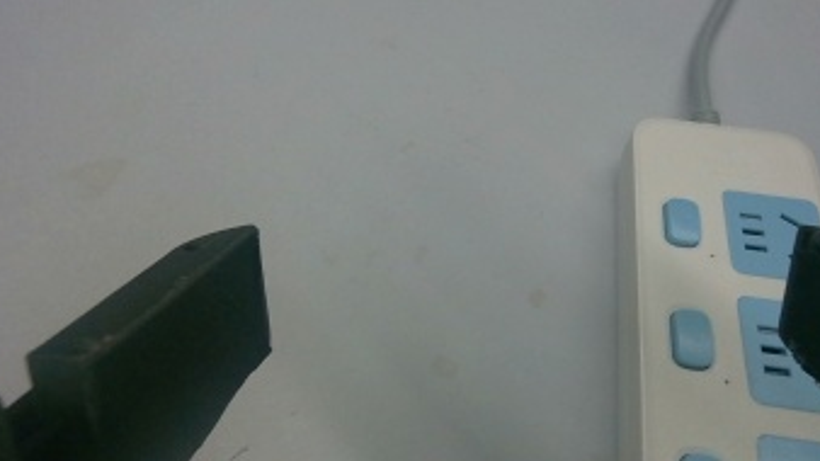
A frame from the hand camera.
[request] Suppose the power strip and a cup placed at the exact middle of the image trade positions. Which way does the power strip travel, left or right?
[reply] left
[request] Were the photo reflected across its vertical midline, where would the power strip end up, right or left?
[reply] left
